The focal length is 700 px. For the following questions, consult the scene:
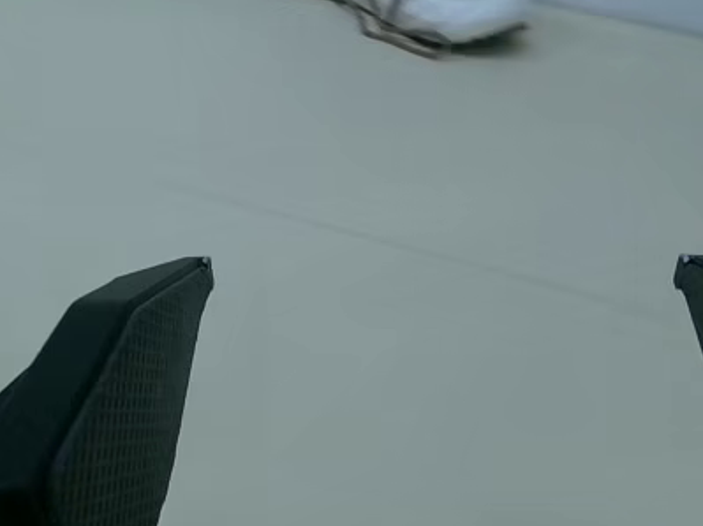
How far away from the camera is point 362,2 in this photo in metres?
0.497

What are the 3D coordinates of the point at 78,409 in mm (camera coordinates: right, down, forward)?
(-25, 13, 64)

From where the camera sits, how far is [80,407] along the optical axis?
0.211 ft

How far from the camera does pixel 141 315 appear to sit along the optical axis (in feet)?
0.254

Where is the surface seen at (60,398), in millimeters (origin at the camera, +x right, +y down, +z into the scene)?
(-27, 12, 65)

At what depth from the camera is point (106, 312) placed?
7.6 centimetres

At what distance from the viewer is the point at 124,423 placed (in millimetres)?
72

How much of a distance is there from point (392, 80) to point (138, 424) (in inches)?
14.71

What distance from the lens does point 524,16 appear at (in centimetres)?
46.9

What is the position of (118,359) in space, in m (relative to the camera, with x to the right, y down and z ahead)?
(-0.023, 0.010, 0.071)

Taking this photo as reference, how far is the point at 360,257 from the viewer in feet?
0.902

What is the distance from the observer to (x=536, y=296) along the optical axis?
26.5cm

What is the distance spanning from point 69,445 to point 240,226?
0.223 meters

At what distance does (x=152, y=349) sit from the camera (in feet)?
0.264
